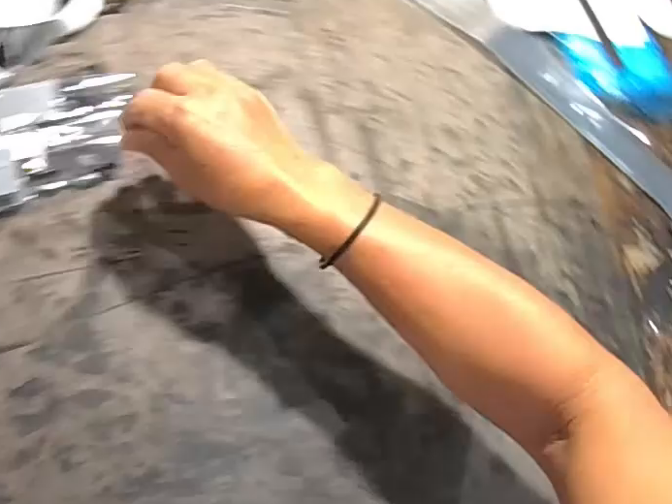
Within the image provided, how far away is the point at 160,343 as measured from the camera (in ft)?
1.396

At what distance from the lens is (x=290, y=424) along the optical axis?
16.70 inches

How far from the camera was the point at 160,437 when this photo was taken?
0.399 m

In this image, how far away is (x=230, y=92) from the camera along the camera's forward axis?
0.360 meters

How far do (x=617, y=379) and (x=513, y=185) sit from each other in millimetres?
291

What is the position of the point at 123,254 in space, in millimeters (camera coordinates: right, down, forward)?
(-163, 0, 437)

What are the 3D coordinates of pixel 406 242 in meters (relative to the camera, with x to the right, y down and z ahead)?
(0.040, -0.006, 0.343)

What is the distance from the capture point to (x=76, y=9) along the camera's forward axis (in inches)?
18.61

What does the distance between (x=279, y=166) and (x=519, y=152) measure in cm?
31.7

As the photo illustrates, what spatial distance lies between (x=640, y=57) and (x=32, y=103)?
0.704 m

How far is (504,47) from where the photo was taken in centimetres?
62.1

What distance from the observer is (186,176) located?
358mm

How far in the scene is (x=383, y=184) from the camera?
0.525 metres

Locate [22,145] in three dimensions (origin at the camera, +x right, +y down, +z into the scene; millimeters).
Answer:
(-251, -90, 427)

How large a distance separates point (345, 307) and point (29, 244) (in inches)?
10.05

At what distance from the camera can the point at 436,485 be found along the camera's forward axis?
0.429m

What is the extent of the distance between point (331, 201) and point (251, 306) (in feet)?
0.447
